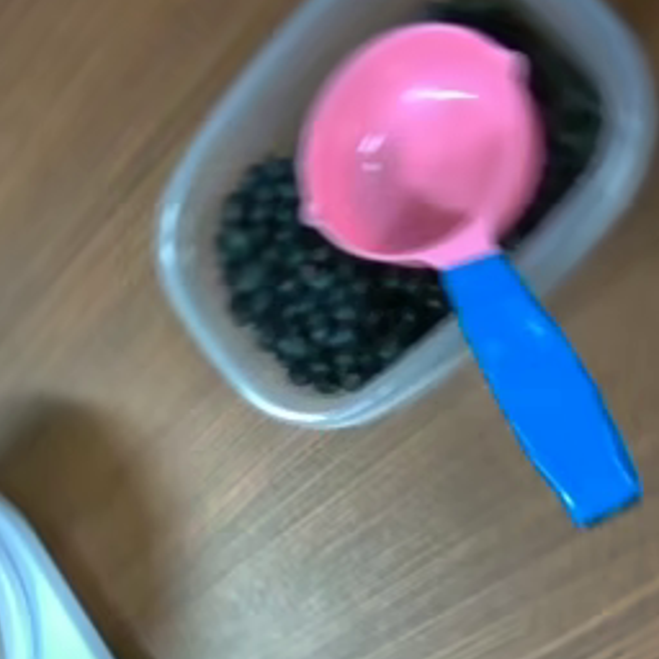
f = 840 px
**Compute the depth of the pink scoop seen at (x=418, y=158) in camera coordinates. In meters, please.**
about 0.27 m

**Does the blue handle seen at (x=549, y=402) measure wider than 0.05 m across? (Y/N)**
N

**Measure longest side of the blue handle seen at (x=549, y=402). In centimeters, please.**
about 8 cm

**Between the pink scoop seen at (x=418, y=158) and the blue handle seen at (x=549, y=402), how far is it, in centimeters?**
about 9 cm

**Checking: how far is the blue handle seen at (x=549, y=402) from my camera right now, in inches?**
about 9 in

